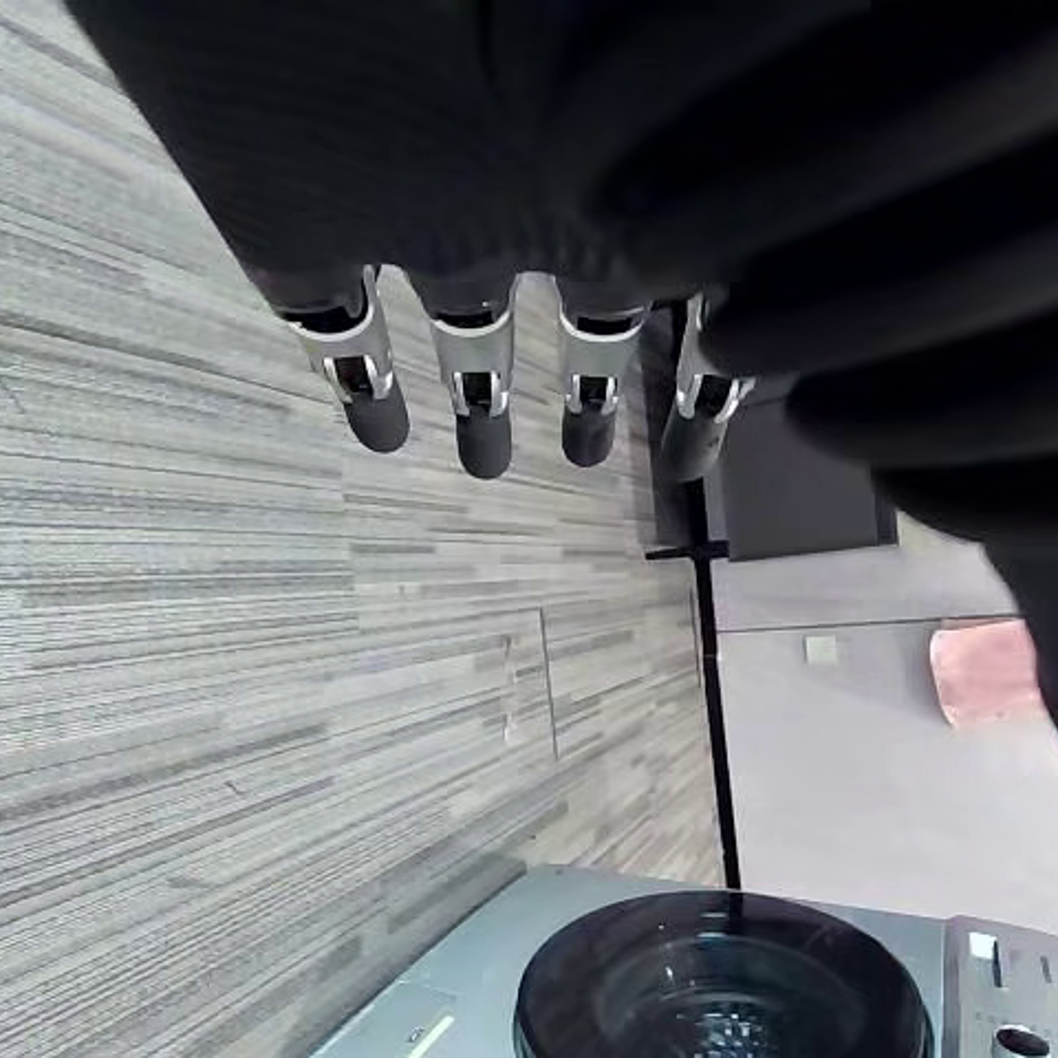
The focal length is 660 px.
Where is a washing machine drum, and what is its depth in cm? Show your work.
Location: (673, 975)
Edges: (525, 974), (909, 974)
Apparent span = 909 - 525 = 384 px
Real span ~ 42.6 cm
Distance = focal length * real span / apparent span = 660 * 42.6 / 384 = 73.2 cm
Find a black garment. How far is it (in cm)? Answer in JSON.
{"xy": [1001, 219], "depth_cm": 5.4}
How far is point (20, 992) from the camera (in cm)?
56.5
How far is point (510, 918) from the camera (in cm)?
94.2
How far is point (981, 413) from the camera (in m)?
0.068
